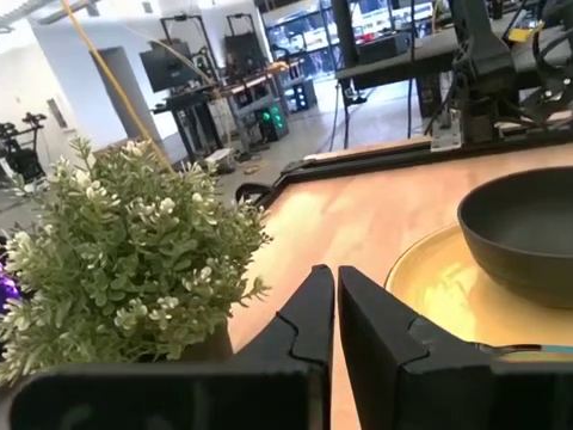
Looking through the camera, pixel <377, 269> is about 1.4ft away.
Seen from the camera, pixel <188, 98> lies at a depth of 13.9ft.
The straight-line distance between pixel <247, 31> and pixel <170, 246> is 16.5ft.
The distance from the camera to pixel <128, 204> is 0.7ft.
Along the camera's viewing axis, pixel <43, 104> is 16.3ft out.
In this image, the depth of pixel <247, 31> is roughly 15.5ft.
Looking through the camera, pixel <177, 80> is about 14.1ft away.
